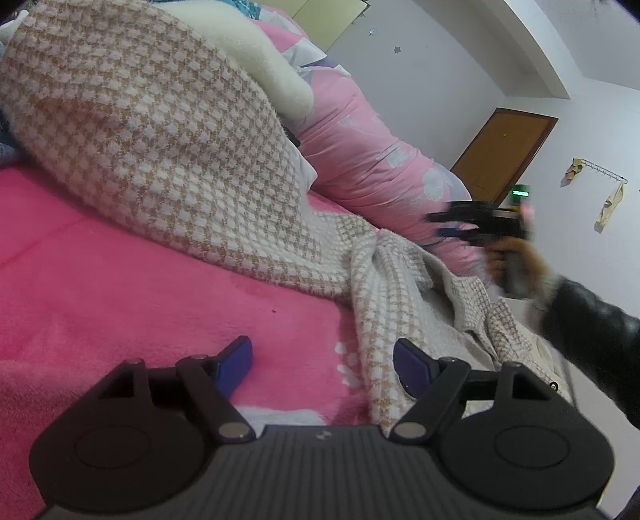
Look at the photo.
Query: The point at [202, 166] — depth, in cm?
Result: 19.1 cm.
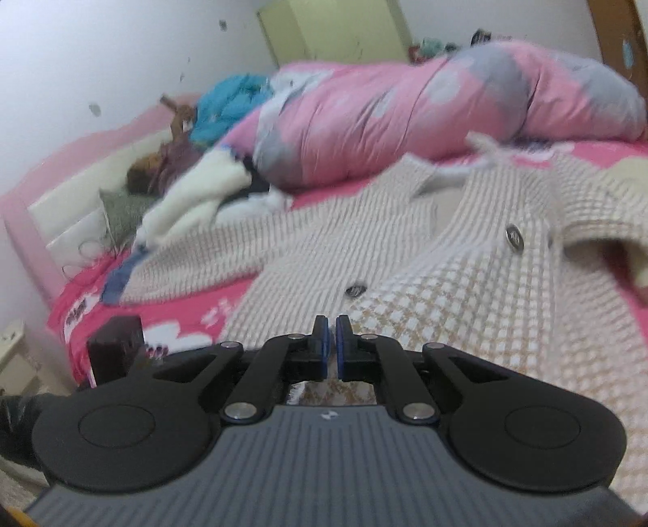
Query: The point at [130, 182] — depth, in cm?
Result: 111.9 cm.
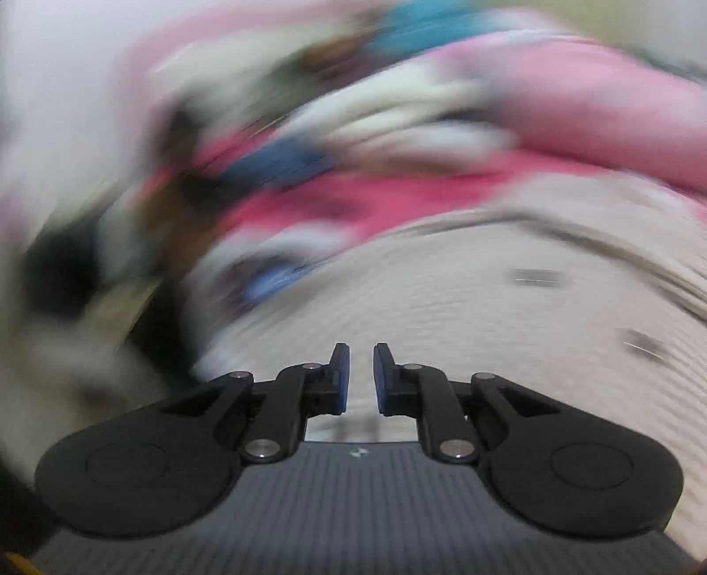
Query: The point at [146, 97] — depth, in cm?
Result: 80.3 cm.
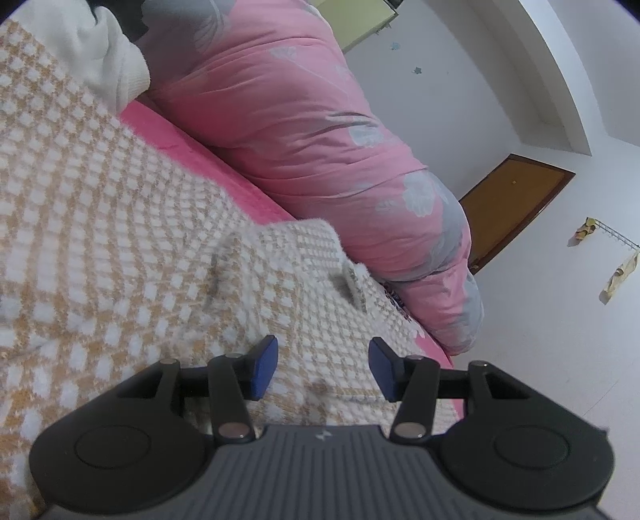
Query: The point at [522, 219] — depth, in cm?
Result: 178.6 cm.
